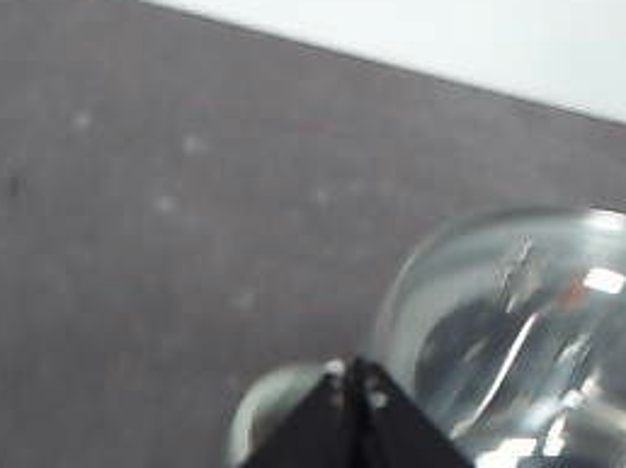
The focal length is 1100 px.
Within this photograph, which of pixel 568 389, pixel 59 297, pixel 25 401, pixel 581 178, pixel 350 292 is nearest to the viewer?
pixel 568 389

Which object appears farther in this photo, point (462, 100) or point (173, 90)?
point (462, 100)

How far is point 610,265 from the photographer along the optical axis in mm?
406

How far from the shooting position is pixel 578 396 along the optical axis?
40.2cm

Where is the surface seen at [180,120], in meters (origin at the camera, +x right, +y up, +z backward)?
(-0.080, 0.070, -0.670)

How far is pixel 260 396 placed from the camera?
0.978ft

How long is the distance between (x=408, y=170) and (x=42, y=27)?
25.5 centimetres

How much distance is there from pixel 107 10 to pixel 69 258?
0.295 meters

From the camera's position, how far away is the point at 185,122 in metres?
0.671

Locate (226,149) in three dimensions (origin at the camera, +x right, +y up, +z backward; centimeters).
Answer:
(-5.1, 5.1, -65.7)

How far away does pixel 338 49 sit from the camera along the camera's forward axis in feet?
2.721

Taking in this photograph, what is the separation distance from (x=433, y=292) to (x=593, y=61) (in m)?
0.564

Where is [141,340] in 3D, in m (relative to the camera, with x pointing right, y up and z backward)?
(-0.076, -0.047, -0.494)

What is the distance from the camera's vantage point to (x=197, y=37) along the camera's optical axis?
779 millimetres

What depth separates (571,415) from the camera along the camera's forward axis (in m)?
0.399

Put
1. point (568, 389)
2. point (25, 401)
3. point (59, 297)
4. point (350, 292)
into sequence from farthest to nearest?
point (350, 292), point (59, 297), point (25, 401), point (568, 389)

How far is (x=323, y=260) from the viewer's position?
58.1 centimetres

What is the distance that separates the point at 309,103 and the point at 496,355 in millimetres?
391

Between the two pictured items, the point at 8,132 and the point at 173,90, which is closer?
the point at 8,132

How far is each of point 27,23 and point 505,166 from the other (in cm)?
32.9

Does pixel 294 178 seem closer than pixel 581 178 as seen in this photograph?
Yes

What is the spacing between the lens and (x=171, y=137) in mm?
649

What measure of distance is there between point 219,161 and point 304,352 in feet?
0.553
